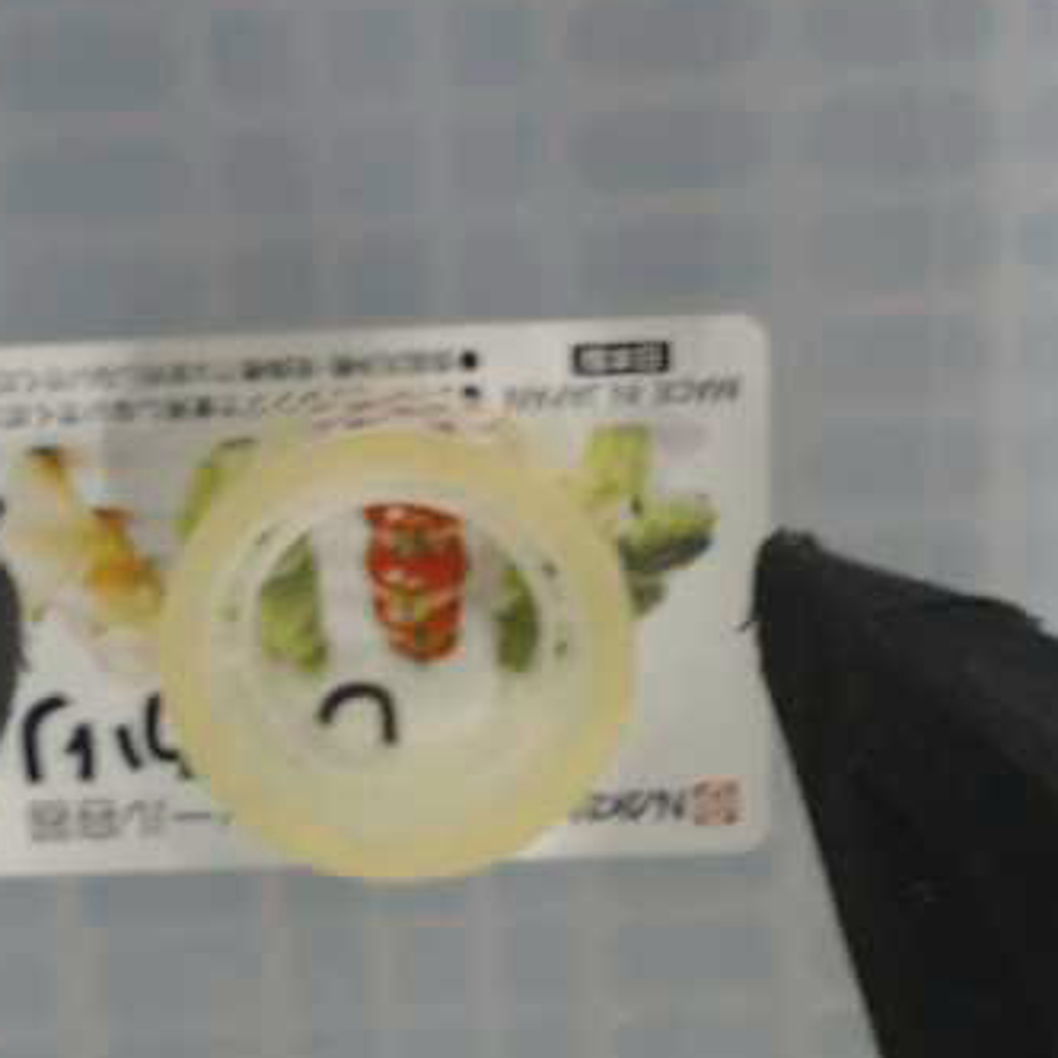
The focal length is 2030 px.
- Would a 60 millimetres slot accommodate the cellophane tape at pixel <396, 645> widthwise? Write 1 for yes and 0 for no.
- 1
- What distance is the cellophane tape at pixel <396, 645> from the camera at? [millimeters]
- Approximately 190 millimetres.
